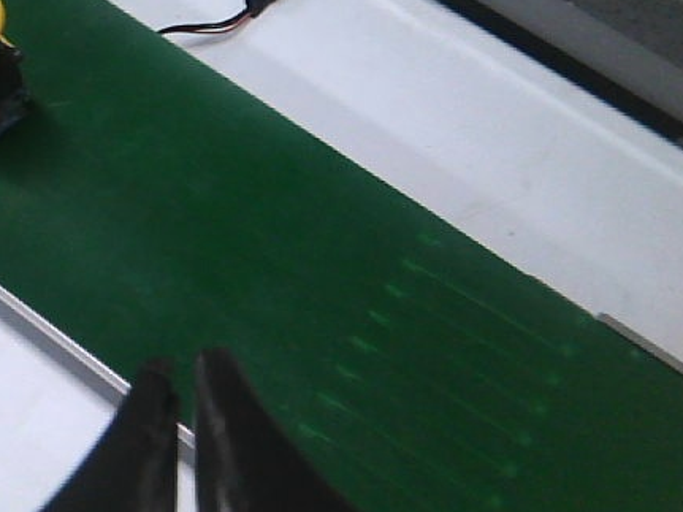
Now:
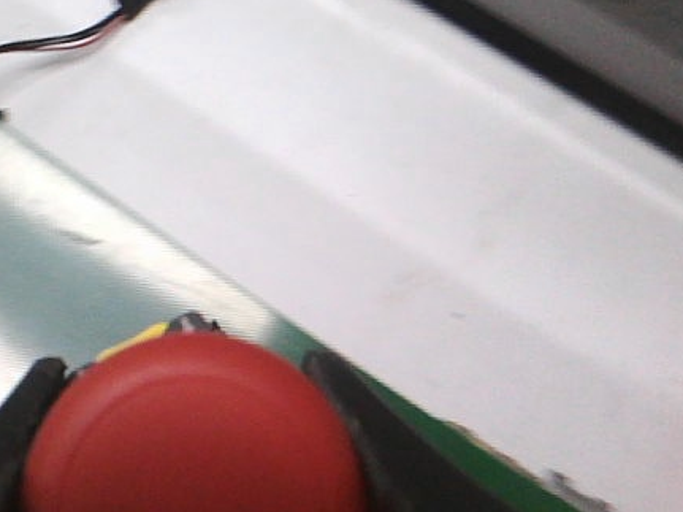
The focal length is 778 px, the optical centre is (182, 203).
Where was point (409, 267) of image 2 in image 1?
[473, 199]
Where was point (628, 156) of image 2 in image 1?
[626, 133]
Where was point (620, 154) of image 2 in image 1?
[621, 131]
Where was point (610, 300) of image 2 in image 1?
[614, 229]
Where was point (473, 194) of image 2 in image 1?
[517, 153]
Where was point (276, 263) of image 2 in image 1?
hidden
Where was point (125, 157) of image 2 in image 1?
hidden
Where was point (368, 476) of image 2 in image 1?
on the gripper
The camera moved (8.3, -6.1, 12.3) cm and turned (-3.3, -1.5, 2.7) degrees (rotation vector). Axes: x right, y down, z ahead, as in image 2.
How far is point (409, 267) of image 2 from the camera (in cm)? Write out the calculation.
Same point in image 1: (473, 199)
Lens distortion: small
With the camera's turn undone = (473, 199) rotated by (3.3, 1.5, -2.7) degrees = (496, 139)
Shift in y = 139 - 267 = -128 px
Pixels from centre = 139 - 203 = -64 px
Depth = (focal length · move down - pixels from centre · move ahead) / shift = (778 · (-6.1) - (-64) · 12.3) / (-128) = (-4745.8 - (-787.2)) / (-128) = -3958.6 / (-128) = 30.9 cm
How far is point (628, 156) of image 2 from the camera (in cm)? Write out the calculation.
Same point in image 1: (626, 133)
Lens distortion: small
With the camera's turn undone = (626, 133) rotated by (3.3, 1.5, -2.7) degrees = (652, 64)
Shift in y = 64 - 156 = -92 px
Pixels from centre = 64 - 203 = -139 px
Depth = (focal length · move down - pixels from centre · move ahead) / shift = (778 · (-6.1) - (-139) · 12.3) / (-92) = (-4745.8 - (-1709.7)) / (-92) = -3036.1 / (-92) = 33.0 cm
